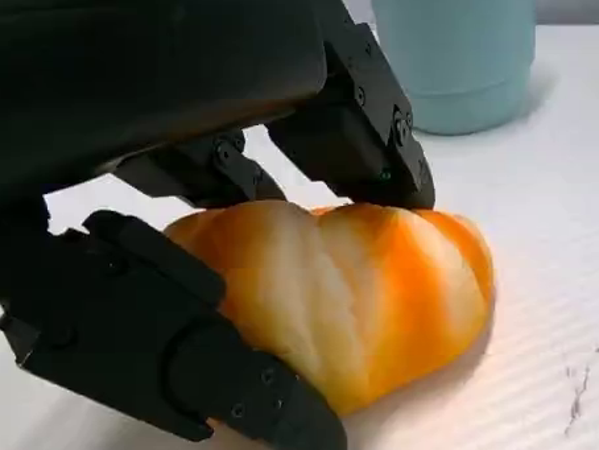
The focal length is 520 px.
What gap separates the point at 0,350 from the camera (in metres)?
0.20

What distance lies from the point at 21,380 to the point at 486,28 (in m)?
0.22

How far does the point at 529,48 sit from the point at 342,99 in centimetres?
16.2

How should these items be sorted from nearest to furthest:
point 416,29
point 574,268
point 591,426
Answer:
point 591,426
point 574,268
point 416,29

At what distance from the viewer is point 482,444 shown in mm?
120

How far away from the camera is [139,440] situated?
148mm

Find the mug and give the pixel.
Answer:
[459, 16]

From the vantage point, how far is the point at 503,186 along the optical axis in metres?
0.20

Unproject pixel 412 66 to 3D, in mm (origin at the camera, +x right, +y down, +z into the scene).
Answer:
(51, -71, 231)

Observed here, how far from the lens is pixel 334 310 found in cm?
11.9

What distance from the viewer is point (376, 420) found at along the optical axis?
0.436 feet

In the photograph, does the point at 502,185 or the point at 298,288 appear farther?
the point at 502,185

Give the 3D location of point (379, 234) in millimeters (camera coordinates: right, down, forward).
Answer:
(20, 2, 128)

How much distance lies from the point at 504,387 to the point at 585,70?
22.1 cm

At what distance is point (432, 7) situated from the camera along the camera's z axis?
0.695 ft

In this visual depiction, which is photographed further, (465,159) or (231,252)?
(465,159)

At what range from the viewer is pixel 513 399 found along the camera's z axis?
0.13m

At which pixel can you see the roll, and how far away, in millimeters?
(354, 292), 122 millimeters

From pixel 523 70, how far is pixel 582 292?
130 mm
